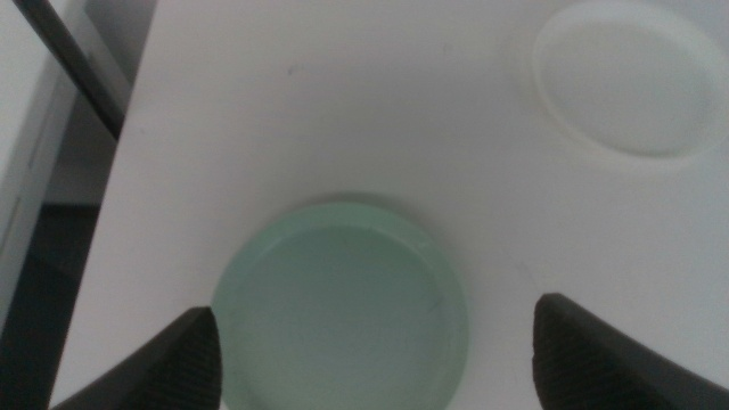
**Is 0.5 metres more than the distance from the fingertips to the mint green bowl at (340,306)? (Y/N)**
Y.

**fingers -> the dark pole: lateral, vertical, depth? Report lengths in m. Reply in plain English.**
My fingers reach the dark pole once I move 0.214 metres left, 0.041 metres up and 0.286 metres forward.

